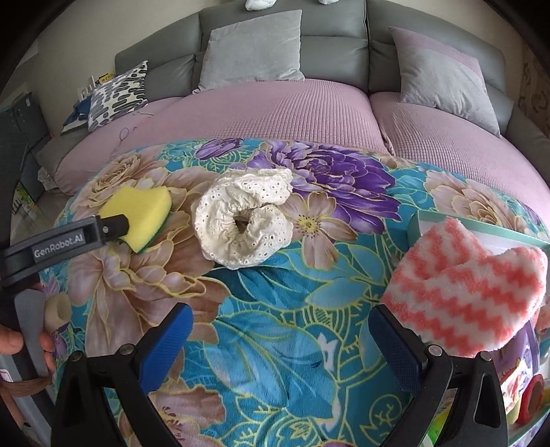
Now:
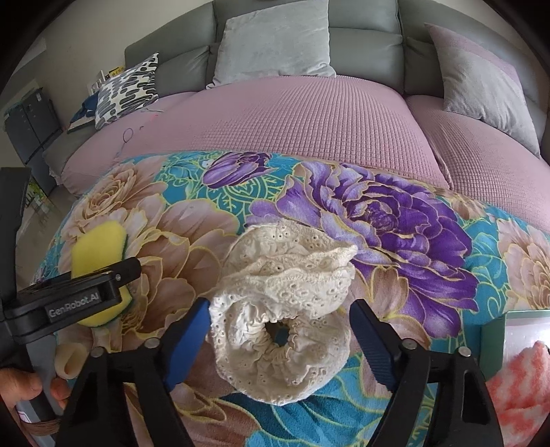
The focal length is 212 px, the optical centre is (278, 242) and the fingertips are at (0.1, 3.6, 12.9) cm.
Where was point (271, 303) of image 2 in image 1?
[236, 192]
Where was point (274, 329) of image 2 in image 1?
[242, 225]
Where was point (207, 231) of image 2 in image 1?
[199, 183]
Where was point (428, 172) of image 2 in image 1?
[372, 145]
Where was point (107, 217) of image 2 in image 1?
[118, 187]
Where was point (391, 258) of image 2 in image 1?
[323, 187]
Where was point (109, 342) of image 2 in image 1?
[119, 263]
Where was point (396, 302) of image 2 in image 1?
[326, 210]
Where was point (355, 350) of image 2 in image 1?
[297, 237]
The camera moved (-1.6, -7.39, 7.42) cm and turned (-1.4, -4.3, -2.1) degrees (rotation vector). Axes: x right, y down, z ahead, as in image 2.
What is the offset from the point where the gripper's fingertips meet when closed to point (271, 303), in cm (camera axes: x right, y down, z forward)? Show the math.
In image 1: (236, 192)
Lens distortion: small
With the camera's turn undone = (236, 192) rotated by (1.4, 4.3, 2.1) degrees = (254, 186)
Parallax in y = 186 − 303 = -117 px
Pixels from centre = 186 − 242 = -56 px
Depth = (focal length × move down − pixels from centre × move ahead) / parallax = (212 × (-7.39) − (-56) × 7.42) / (-117) = (-1566.68 − (-415.52)) / (-117) = -1151.16 / (-117) = 9.8 cm
Right of the camera = (x − centre x) × depth / focal length = (271 − 278) × 9.8 / 212 = -0.3 cm
Down from the camera = (y − centre y) × depth / focal length = (303 − 242) × 9.8 / 212 = 2.8 cm
From the fingertips = (right, down, depth) − fingertips = (-0.3, 2.8, 9.8) − (0.1, 3.6, 12.9) = (-0.4, -0.8, -3.1) cm
Between the fingers? maybe
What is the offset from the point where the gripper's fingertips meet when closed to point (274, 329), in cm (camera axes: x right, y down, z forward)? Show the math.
In image 1: (242, 225)
Lens distortion: small
With the camera's turn undone = (242, 225) rotated by (1.4, 4.3, 2.1) degrees = (259, 219)
Parallax in y = 219 − 329 = -110 px
Pixels from centre = 219 − 242 = -23 px
Depth = (focal length × move down − pixels from centre × move ahead) / parallax = (212 × (-7.39) − (-23) × 7.42) / (-110) = (-1566.68 − (-170.66)) / (-110) = -1396.02 / (-110) = 12.7 cm
Right of the camera ≈ -0.3 cm
Down from the camera ≈ 5.5 cm
From the fingertips = (right, down, depth) − fingertips = (-0.3, 5.5, 12.7) − (0.1, 3.6, 12.9) = (-0.4, 1.9, -0.2) cm
Between the fingers? maybe
